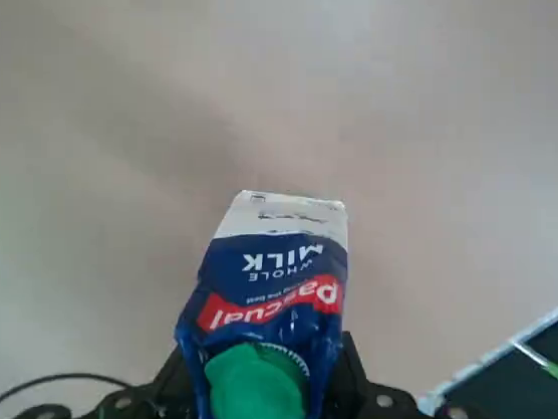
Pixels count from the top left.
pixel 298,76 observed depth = 35.8 cm
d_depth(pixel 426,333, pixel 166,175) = 6.4 cm
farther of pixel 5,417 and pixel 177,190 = Pixel 5,417
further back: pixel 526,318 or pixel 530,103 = Pixel 526,318
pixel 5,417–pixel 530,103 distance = 73.4 cm
